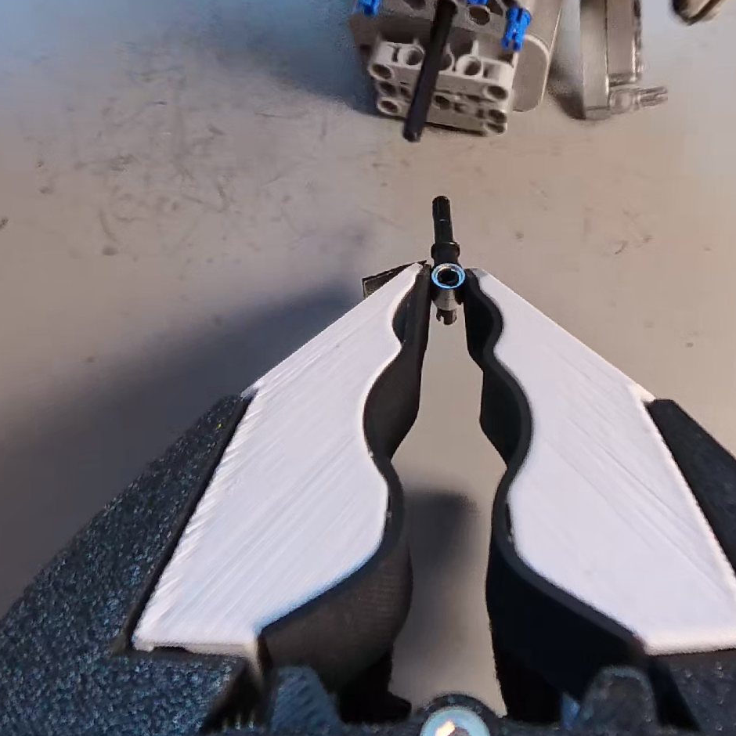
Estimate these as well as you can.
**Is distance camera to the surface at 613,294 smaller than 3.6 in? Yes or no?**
No.

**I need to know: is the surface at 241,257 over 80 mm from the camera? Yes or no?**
Yes.

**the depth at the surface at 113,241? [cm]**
Approximately 19.4 cm.

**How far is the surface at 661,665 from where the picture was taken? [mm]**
I'd say 60 mm.

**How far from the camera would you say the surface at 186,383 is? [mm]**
Roughly 178 mm.

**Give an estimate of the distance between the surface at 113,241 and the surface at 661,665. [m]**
0.180 m

